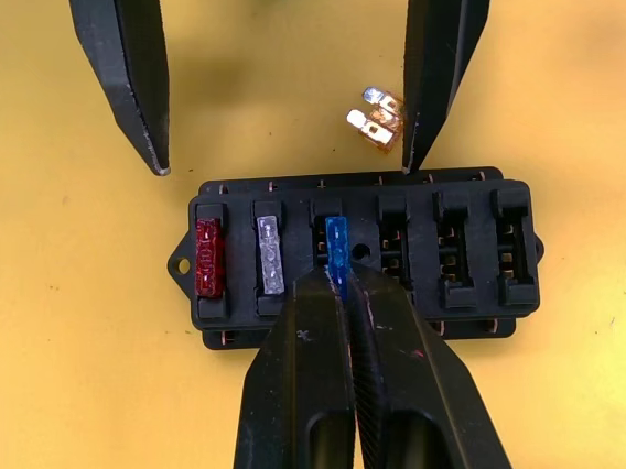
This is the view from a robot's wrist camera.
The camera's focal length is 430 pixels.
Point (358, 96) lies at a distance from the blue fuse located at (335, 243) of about six centimetres.
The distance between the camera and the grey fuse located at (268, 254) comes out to eleven centimetres.
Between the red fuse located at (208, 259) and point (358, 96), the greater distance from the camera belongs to point (358, 96).
